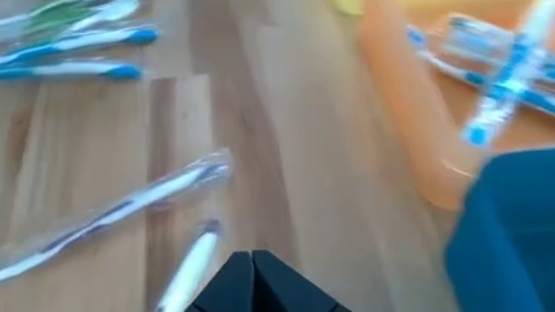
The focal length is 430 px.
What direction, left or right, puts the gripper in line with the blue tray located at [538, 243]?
Right.
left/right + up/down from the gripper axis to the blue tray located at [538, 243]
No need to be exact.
Right by 16 centimeters, down by 5 centimeters.
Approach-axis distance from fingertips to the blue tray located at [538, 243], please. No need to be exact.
About 11 centimeters.
